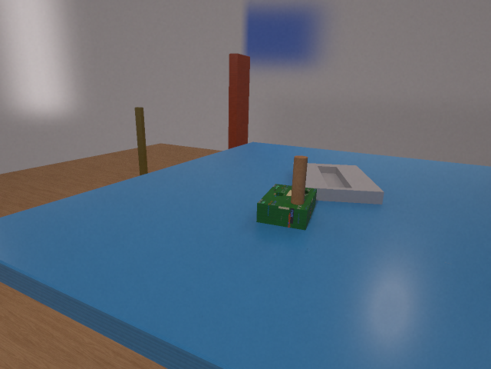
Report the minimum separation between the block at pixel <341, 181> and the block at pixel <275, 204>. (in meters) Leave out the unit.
0.02
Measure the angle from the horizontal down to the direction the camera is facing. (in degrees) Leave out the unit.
17
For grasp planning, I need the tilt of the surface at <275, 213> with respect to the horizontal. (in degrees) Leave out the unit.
90
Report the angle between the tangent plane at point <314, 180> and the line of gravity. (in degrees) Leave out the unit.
90
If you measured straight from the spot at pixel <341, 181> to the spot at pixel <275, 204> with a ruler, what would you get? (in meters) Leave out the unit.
0.26
